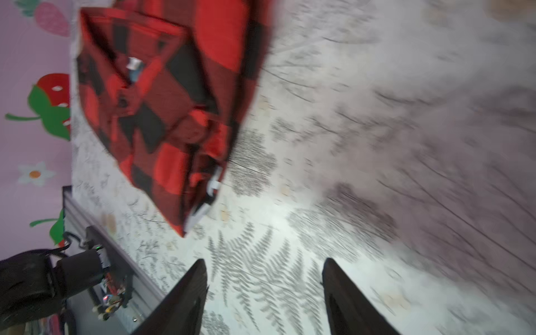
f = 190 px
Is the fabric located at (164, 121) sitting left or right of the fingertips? left
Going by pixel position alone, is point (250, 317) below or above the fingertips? below
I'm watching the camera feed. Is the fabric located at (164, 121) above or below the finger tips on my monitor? above
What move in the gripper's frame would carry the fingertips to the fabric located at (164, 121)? 0.087m left, 0.043m up and 0.104m forward
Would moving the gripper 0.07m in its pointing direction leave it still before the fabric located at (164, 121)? yes
